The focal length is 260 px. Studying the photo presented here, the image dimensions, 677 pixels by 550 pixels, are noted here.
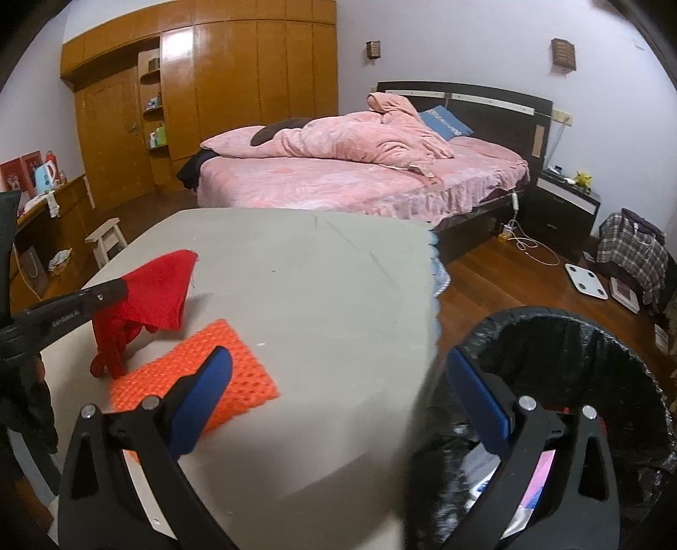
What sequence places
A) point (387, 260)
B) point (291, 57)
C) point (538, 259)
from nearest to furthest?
point (387, 260)
point (538, 259)
point (291, 57)

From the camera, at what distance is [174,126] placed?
2.120 meters

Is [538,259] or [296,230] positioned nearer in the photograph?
[296,230]

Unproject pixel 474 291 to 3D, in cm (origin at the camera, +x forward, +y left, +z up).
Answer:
(104.9, -60.5, -6.3)

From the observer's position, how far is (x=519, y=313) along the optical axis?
0.226m

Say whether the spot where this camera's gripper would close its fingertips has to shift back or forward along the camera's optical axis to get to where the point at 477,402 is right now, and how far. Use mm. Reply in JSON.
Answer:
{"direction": "back", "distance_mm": 54}

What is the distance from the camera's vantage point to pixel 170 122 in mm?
2060

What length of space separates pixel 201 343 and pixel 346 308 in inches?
6.05

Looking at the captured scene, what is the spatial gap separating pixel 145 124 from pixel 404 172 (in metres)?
3.129

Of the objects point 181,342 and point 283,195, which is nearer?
point 181,342

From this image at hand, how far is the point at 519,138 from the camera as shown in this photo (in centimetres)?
143.4

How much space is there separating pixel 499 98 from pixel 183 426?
243.3 cm

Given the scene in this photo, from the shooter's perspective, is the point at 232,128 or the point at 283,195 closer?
the point at 283,195

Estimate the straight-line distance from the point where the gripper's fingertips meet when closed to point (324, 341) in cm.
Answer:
11.5

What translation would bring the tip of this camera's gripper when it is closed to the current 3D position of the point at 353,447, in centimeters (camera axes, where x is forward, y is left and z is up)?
(2.8, -0.9, -8.5)

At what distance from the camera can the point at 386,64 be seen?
217.2 centimetres

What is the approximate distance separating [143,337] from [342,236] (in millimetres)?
316

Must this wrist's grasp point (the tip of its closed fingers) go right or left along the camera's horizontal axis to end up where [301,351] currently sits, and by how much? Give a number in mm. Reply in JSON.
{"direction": "left", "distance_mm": 37}

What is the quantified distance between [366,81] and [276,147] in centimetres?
233.7

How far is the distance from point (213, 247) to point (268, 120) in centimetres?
311.7

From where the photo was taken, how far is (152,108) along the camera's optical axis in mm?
1889

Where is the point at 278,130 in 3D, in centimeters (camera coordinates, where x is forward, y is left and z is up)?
(120.5, 33.0, 79.2)

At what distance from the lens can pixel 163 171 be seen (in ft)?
8.052

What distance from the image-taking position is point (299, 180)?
0.824 m

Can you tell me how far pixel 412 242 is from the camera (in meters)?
0.388

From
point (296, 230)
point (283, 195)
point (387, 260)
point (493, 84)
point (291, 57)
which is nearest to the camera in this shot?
point (387, 260)

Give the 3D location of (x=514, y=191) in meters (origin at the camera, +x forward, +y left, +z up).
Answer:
(1.310, -1.114, 0.549)
